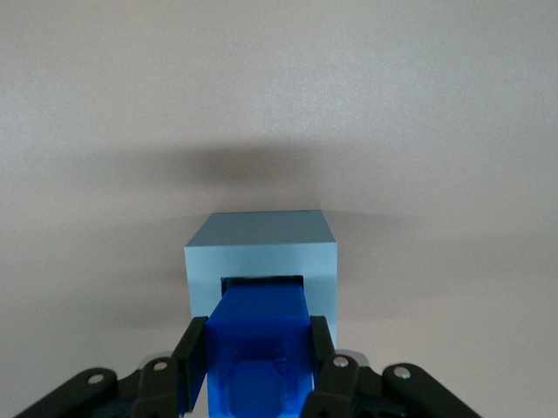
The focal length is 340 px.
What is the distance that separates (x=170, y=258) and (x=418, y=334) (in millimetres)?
227

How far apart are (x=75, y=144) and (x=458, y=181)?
0.999 feet

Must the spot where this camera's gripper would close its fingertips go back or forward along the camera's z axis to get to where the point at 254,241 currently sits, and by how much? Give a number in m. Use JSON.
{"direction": "forward", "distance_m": 0.045}

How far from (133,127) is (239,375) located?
0.206 m

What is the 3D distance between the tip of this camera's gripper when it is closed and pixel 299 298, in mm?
27

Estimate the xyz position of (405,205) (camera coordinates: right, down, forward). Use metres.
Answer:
(0.100, -0.004, 0.272)

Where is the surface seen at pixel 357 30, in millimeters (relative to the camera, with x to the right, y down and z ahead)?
(54, -131, 242)

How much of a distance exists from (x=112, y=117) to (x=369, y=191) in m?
0.208

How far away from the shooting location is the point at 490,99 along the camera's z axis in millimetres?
253

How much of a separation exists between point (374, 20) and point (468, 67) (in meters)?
0.079

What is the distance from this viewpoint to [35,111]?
0.839ft

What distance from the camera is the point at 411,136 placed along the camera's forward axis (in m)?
0.259

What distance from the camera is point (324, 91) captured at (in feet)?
0.827

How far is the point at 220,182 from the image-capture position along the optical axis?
0.268 m

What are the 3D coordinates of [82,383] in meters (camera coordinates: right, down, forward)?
(-0.059, 0.051, 0.097)

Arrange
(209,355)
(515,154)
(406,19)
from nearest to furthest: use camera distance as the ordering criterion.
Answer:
(209,355)
(406,19)
(515,154)

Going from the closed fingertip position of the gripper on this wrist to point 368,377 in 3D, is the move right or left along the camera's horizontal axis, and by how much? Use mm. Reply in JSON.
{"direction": "right", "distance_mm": 36}

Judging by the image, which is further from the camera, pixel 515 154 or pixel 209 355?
pixel 515 154

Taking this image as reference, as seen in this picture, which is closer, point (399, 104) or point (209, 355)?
point (209, 355)

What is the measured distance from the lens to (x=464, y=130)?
258 millimetres

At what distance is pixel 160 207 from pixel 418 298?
0.760ft

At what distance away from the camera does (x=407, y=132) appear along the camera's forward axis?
0.259 meters

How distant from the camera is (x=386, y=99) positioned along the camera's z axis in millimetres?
253

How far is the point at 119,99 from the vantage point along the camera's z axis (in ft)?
0.833

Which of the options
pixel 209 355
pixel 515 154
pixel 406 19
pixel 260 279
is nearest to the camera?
pixel 209 355

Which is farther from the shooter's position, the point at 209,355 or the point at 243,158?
the point at 243,158

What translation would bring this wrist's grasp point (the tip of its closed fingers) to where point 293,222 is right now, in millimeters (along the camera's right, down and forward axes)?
(17, -44, 85)
